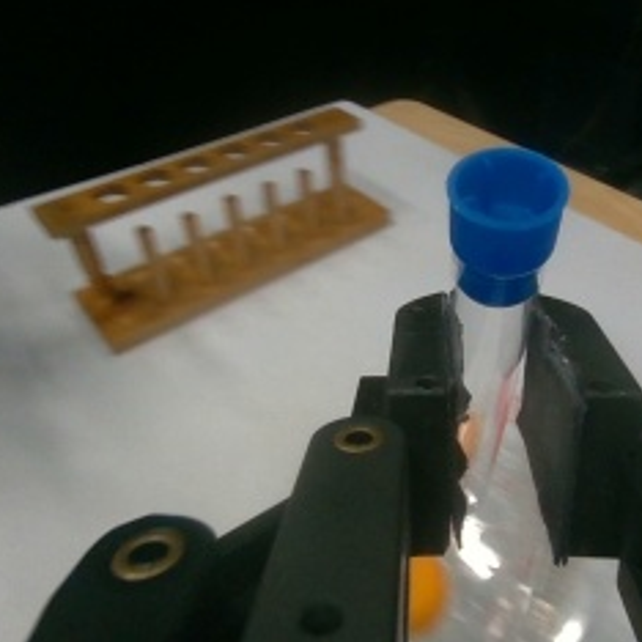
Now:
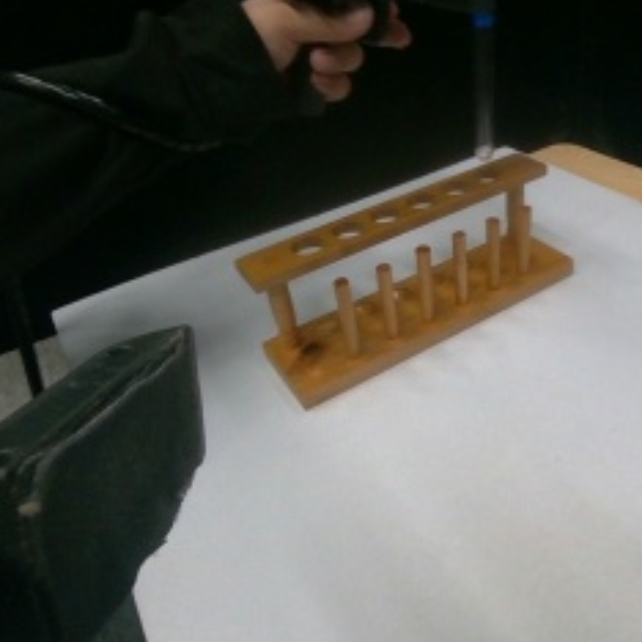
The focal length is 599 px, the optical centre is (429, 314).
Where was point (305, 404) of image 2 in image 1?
[115, 349]
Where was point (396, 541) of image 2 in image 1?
[193, 470]
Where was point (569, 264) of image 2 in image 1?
[387, 216]
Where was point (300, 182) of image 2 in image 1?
[148, 128]
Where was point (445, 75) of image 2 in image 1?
[304, 22]
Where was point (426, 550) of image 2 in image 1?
[221, 475]
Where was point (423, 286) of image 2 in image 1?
[236, 235]
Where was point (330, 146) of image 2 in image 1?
[181, 91]
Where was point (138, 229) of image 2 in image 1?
out of view
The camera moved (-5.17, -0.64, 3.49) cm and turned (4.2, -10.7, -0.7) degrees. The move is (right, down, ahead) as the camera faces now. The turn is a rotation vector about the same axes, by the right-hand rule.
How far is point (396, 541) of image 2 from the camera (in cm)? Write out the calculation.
Match in image 1: (193, 470)
Lens distortion: small
Without the rotation = (193, 470) rotated by (-4.2, 10.7, 0.7) degrees = (309, 506)
Disparity in x = 309 - 396 = -87 px
Pixels from centre = 309 - 429 = -120 px
Depth = (focal length * move right - pixels from centre * move ahead) / disparity = (599 * (-5.17) - (-120) * 3.49) / (-87) = (-3096.83 - (-418.8)) / (-87) = -2678.03 / (-87) = 30.8 cm
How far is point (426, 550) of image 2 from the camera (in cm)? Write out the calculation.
Match in image 1: (221, 475)
Lens distortion: small
Without the rotation = (221, 475) rotated by (-4.2, 10.7, 0.7) degrees = (335, 513)
Disparity in x = 335 - 426 = -91 px
Pixels from centre = 335 - 429 = -94 px
Depth = (focal length * move right - pixels from centre * move ahead) / disparity = (599 * (-5.17) - (-94) * 3.49) / (-91) = (-3096.83 - (-328.06)) / (-91) = -2768.77 / (-91) = 30.4 cm
